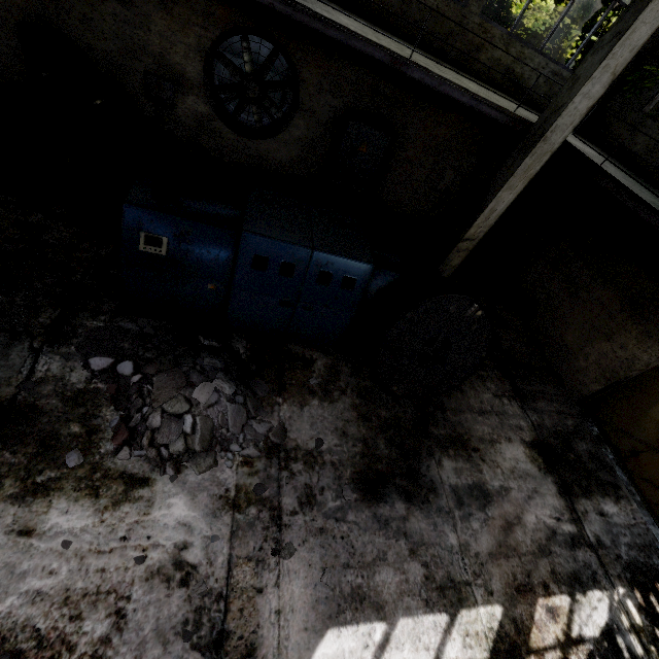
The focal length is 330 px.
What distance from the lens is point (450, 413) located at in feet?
21.2

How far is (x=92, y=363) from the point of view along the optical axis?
15.0ft

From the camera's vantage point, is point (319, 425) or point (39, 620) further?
point (319, 425)

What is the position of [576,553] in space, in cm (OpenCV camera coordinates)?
(413, 375, 552)

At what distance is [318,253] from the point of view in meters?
5.05

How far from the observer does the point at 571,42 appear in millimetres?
15047

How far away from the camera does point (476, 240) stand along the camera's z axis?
26.5ft

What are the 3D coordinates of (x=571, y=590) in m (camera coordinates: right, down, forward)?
(3.74, 4.03, 5.08)

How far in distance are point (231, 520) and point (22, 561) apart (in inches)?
77.4

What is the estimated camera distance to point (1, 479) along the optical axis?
3.51 meters

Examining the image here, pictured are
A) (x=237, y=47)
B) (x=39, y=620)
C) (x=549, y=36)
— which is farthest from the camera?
(x=237, y=47)

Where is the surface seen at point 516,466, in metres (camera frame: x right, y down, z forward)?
(3.52, 2.59, 6.21)

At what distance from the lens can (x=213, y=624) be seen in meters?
3.41

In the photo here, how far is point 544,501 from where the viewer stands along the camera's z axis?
234 inches

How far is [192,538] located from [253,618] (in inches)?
42.3

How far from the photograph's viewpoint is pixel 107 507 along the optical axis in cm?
368

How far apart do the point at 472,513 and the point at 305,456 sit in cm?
288

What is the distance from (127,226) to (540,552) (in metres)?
7.88

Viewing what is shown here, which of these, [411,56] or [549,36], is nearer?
[411,56]

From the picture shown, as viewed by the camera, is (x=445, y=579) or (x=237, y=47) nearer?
(x=445, y=579)

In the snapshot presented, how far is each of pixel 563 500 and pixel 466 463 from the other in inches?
82.4

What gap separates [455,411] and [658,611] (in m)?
4.32

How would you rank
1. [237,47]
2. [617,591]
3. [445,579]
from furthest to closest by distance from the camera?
[237,47] → [617,591] → [445,579]
